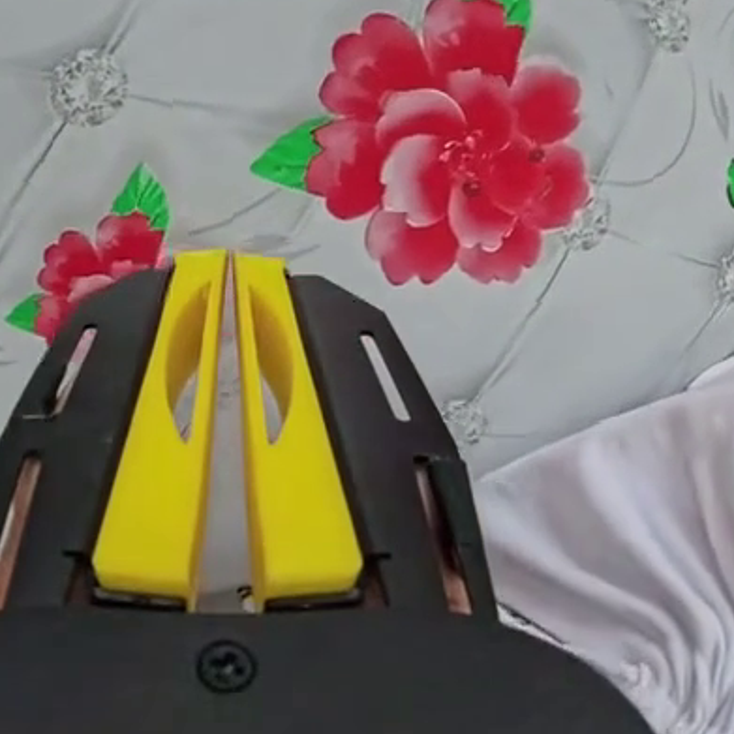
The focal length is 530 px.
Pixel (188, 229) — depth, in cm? approx. 21.0 centimeters
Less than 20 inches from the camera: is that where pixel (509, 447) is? yes
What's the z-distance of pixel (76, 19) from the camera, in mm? approx. 167 millimeters
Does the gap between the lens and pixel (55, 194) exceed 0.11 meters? yes
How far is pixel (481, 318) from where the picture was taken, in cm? approx. 25.1 centimeters
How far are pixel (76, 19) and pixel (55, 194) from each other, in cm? approx. 8.0 centimeters
